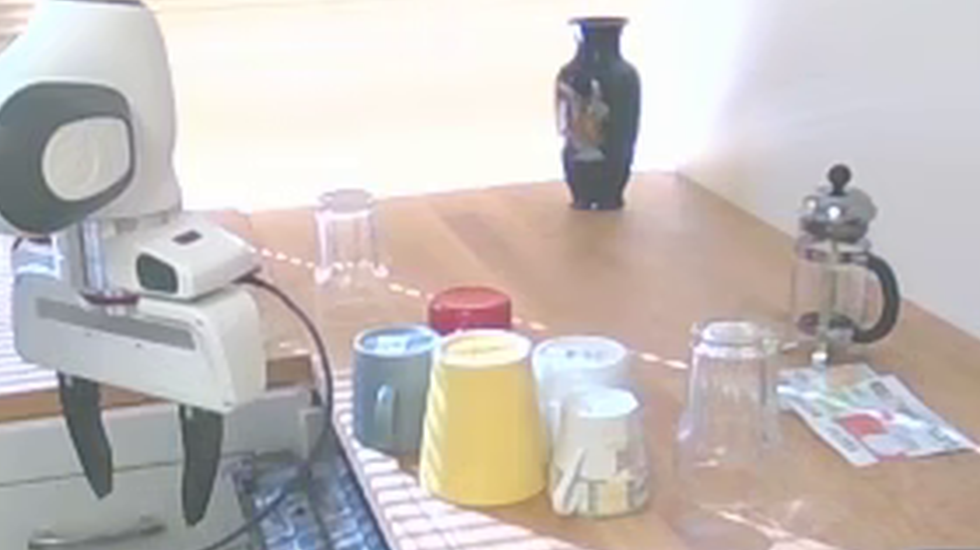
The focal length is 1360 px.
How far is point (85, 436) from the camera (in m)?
0.969
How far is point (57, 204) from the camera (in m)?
0.768
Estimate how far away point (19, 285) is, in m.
0.941
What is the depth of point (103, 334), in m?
0.911
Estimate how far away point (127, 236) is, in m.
0.852
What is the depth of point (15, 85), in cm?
75.4
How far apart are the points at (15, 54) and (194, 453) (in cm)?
28.1
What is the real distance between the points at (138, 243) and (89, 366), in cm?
12.0
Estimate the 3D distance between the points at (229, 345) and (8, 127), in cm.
19.3
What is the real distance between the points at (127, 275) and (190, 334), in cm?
5.5
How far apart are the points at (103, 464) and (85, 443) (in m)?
0.022
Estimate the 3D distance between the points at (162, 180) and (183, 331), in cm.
9.6
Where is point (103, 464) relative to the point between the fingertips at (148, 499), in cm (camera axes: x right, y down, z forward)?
-3.5, -2.4, 1.2
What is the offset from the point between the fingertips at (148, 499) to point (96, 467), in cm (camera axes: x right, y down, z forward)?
-3.9, -2.2, 0.6
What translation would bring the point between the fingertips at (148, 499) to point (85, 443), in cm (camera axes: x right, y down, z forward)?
-4.5, -4.0, 0.1
